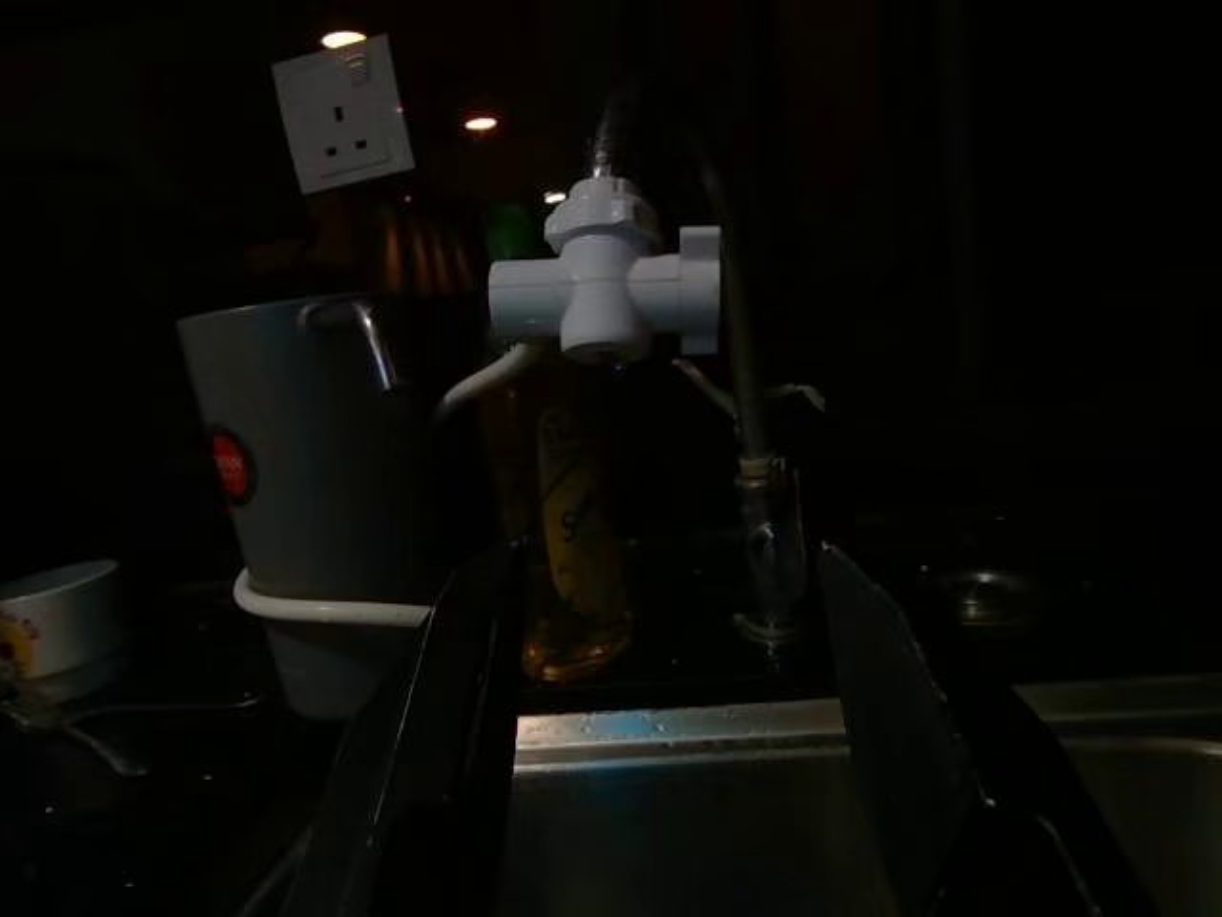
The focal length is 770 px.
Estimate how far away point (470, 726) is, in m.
0.068
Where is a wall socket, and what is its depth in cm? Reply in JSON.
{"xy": [346, 109], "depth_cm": 50.0}
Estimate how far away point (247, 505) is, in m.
0.430
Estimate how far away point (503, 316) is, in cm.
27.2
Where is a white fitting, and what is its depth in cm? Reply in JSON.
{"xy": [606, 298], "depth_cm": 26.5}
